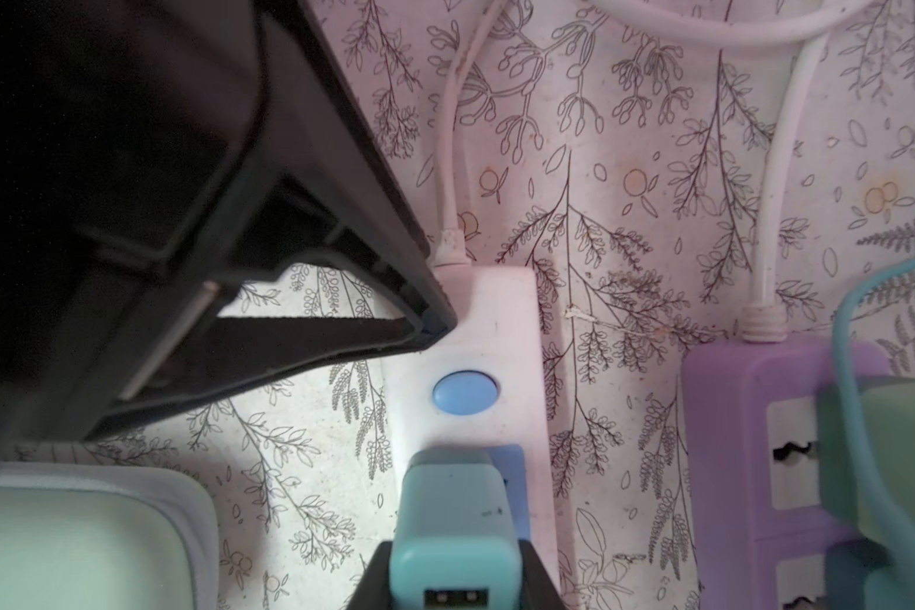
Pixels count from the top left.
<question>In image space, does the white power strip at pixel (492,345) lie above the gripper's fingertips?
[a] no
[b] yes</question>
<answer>[b]</answer>
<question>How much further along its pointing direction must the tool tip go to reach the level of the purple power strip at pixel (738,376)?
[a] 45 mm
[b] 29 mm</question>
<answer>[a]</answer>
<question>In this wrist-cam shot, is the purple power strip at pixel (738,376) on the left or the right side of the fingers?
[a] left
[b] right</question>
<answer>[b]</answer>
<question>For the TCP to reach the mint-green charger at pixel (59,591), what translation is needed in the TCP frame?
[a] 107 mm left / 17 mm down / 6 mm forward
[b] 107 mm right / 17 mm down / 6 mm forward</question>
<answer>[a]</answer>
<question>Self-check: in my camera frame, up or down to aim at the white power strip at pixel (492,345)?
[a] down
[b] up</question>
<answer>[b]</answer>
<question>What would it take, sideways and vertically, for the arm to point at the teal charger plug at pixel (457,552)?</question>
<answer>1 mm right / 18 mm up.</answer>
